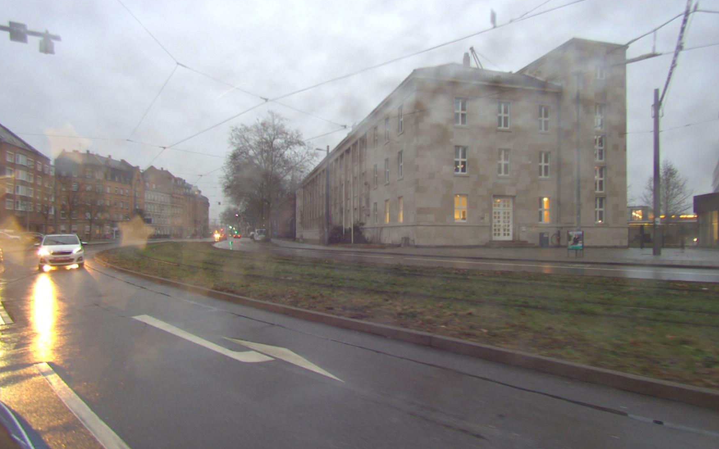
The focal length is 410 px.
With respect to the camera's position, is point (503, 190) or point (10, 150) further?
point (10, 150)

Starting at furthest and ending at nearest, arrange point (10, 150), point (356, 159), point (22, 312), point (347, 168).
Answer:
point (10, 150), point (347, 168), point (356, 159), point (22, 312)

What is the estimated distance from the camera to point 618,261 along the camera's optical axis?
1710 centimetres

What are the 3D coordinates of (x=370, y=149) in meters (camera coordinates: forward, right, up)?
(40.27, 1.06, 7.18)

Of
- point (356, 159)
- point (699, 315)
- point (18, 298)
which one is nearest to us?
point (699, 315)

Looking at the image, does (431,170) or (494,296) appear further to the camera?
(431,170)

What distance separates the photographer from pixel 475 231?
100ft

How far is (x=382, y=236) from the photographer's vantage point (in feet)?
119

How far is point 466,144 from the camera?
100 ft

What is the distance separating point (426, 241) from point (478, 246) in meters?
4.15

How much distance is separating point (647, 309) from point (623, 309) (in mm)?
412

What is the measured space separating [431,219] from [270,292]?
22002mm

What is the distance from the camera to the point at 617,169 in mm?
32375

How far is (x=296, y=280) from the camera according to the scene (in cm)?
1163

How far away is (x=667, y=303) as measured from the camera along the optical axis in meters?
8.07

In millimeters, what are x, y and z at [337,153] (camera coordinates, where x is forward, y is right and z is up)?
(54252, -2898, 9226)

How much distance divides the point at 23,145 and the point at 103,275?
8545 cm

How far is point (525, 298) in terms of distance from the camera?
27.4 ft

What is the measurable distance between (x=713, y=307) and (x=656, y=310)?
1.10m

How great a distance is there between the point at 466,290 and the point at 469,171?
22234 millimetres

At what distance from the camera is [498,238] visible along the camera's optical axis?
31.5 m

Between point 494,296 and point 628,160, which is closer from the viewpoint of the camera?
point 494,296

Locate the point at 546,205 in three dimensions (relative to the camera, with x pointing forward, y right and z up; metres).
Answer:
(32.69, 14.70, 1.49)
